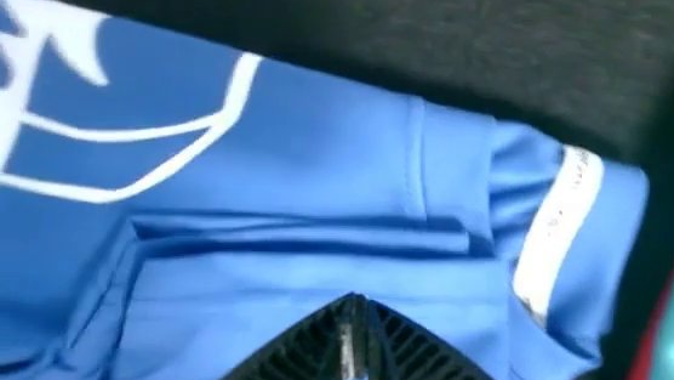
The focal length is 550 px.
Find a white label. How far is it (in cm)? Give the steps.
Location: (561, 214)
Endpoints: (525, 305), (587, 151)
Apparent size = sqrt((587 - 525)**2 + (305 - 151)**2) = 166 px
Physical size ~ 4.9 cm
Depth = focal length * physical size / apparent size = 550 * 4.9 / 166 = 16.2 cm
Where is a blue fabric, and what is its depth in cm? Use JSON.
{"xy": [163, 250], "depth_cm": 16.6}
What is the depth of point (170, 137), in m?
0.162
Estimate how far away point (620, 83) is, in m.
0.162
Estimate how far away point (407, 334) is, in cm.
11.4
